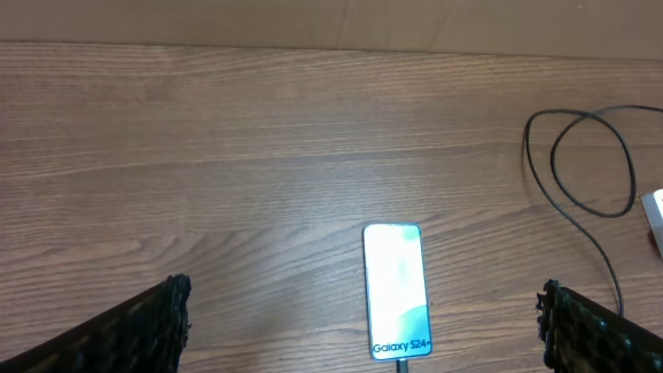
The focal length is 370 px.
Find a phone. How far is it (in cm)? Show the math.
Location: (394, 254)
Endpoints: (367, 293), (425, 288)
Size in pixels = √((425 − 367)² + (293 − 288)²) = 58 px
Physical size ≈ 7.4 cm
Distance = focal length × physical size / size in pixels = 370 × 7.4 / 58 = 47.2 cm
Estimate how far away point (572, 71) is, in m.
0.650
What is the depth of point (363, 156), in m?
0.510
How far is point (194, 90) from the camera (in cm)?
48.2
